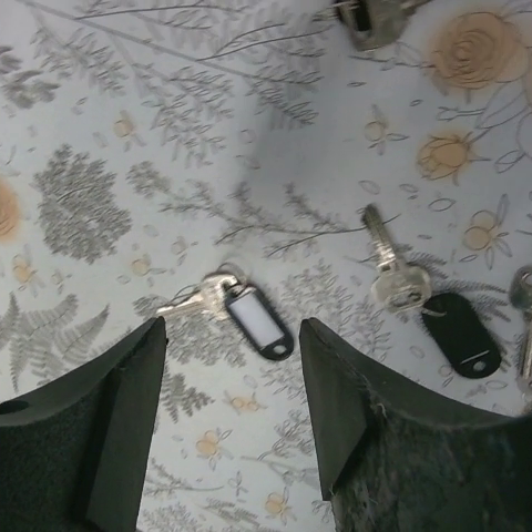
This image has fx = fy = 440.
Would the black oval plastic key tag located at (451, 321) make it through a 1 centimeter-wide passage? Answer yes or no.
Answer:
No.
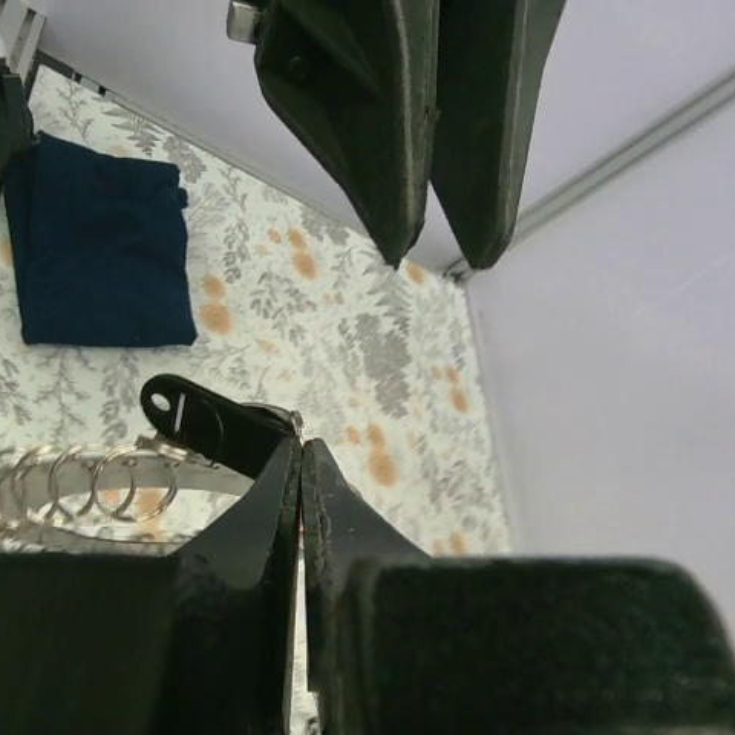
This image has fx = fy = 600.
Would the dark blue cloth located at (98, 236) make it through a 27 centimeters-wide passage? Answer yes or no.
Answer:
Yes.
